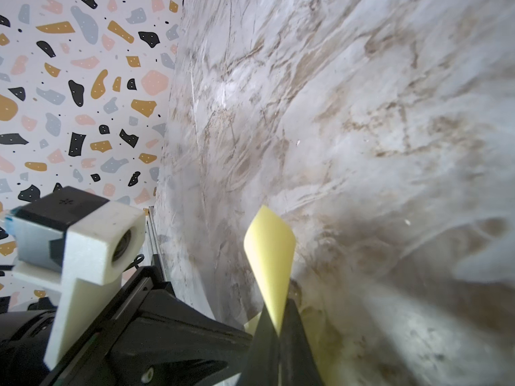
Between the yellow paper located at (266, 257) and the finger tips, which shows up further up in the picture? the yellow paper located at (266, 257)
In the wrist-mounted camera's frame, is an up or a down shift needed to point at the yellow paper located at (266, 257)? up
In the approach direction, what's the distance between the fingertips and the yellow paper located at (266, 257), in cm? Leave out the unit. 1.1
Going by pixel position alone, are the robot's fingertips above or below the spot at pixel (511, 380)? above
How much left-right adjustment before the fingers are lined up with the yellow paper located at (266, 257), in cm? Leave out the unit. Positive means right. -0.7
